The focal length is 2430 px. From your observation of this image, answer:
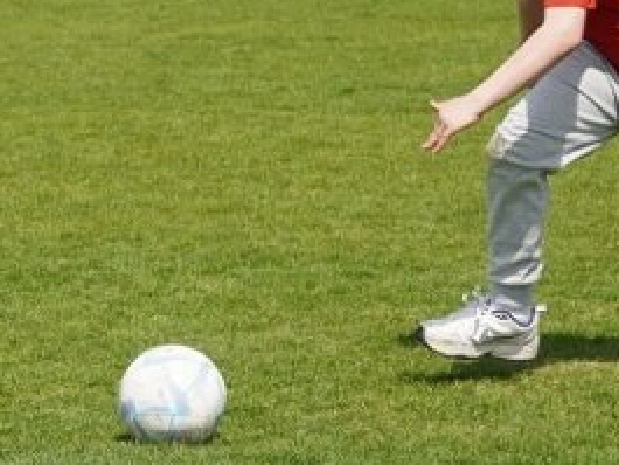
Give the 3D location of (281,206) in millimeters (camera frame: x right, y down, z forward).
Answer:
(-115, -105, 9964)

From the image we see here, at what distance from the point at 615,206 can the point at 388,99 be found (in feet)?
11.2

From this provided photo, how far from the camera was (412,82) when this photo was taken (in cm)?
1384

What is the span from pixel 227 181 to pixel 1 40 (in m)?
6.30

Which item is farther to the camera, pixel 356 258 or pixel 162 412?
pixel 356 258

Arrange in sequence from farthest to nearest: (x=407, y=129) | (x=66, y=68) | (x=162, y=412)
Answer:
(x=66, y=68) > (x=407, y=129) > (x=162, y=412)

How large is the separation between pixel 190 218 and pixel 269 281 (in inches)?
54.4

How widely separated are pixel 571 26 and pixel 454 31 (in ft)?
31.8

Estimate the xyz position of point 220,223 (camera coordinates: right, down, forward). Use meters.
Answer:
(-0.35, -0.04, 9.63)

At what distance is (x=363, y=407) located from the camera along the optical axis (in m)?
6.59

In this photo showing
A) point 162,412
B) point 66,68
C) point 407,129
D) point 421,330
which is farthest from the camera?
point 66,68

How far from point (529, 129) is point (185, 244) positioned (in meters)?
2.52

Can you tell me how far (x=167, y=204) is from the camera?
10068mm

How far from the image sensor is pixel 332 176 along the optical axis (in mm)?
10704

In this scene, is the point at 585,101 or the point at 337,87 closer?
the point at 585,101

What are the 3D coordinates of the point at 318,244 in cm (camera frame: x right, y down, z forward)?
(3, 4, 915)

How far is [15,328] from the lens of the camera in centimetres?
769

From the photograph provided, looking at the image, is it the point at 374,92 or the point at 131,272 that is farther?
the point at 374,92

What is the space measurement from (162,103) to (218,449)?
23.8ft

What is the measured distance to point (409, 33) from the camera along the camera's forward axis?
16214mm

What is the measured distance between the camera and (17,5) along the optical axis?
19.1 metres

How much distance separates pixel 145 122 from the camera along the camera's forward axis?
12.5 m

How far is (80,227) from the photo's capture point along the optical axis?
377 inches
